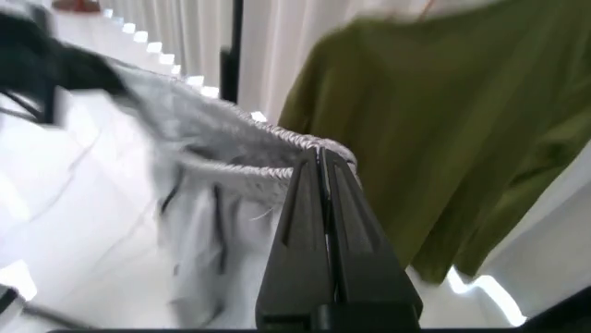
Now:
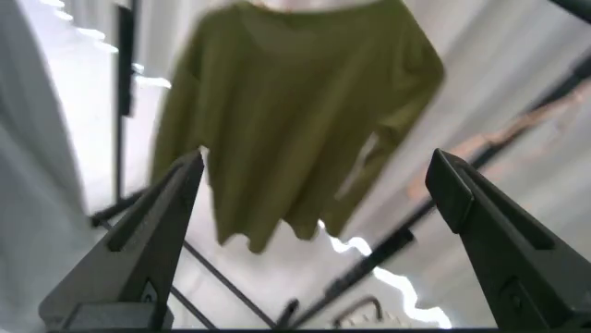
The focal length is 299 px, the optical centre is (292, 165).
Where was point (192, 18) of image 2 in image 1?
[283, 52]
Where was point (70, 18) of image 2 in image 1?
[181, 71]
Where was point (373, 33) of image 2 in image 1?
[542, 22]
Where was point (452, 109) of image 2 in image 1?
out of view
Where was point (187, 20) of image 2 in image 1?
[279, 55]
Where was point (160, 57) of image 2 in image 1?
[255, 94]
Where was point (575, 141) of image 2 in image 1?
out of view
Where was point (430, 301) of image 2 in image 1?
out of view
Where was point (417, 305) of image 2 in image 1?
out of view
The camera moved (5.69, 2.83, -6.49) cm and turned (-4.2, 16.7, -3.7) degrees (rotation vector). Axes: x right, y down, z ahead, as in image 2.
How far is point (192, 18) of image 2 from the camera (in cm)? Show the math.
Match in image 1: (283, 52)
Lens distortion: small
With the camera's turn undone = (283, 52) rotated by (4.2, -16.7, 3.7) degrees = (200, 16)
Parallax in x = 200 - 192 = 8 px, too small to triangulate
Estimated depth ≈ 132.4 cm
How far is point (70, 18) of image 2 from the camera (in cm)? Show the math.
Match in image 1: (181, 71)
Lens distortion: small
With the camera's turn undone = (181, 71) rotated by (4.2, -16.7, 3.7) degrees = (70, 15)
Parallax in y = 15 - 18 = -3 px, too small to triangulate
Estimated depth ≈ 168.8 cm
